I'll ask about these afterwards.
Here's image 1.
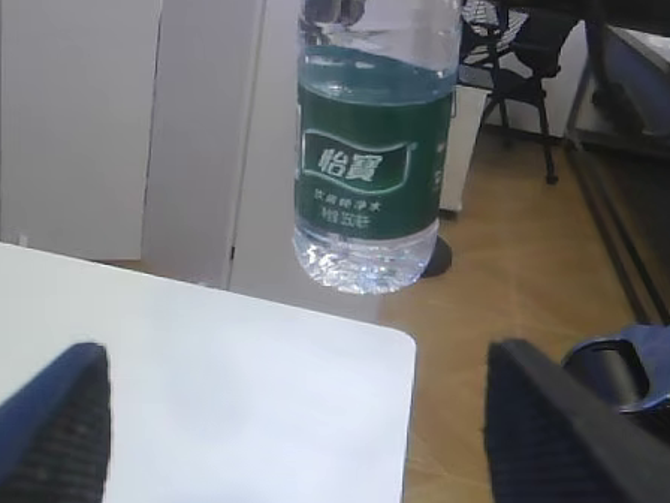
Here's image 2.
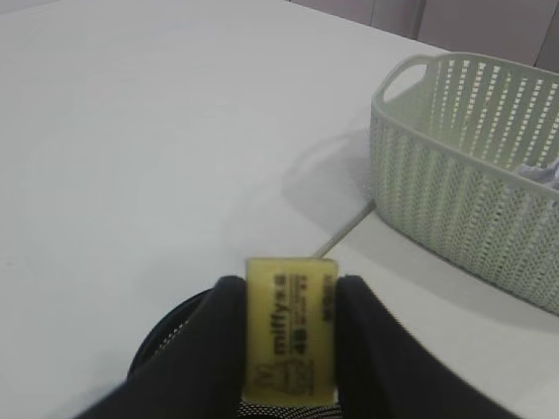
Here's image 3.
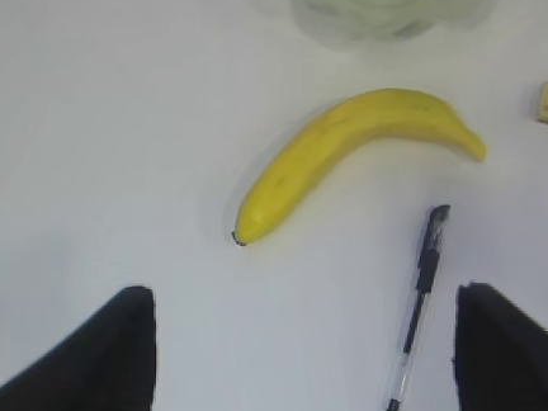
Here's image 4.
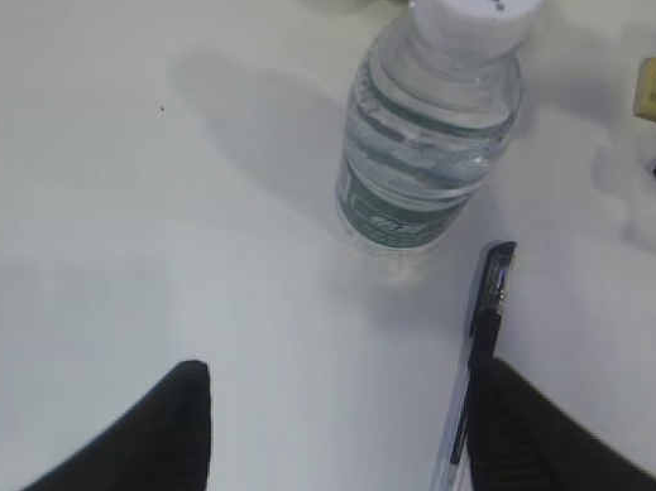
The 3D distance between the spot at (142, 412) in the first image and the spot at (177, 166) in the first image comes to 5 ft.
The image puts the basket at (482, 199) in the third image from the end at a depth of 1 ft.
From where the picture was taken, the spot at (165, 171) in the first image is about 7 ft away.
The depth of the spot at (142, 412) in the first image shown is 2 ft.
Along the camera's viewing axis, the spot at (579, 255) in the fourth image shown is 1 ft out.
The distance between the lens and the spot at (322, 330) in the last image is 1 ft.
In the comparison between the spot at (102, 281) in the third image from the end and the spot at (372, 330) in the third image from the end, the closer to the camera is the spot at (372, 330) in the third image from the end.
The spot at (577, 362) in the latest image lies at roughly 1 ft from the camera.
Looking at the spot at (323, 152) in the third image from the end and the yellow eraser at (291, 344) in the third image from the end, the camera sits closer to the yellow eraser at (291, 344) in the third image from the end.
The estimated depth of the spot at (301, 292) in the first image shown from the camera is 7 ft.
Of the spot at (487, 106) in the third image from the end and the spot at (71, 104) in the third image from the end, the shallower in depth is the spot at (487, 106) in the third image from the end.
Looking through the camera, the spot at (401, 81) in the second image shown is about 2 ft away.
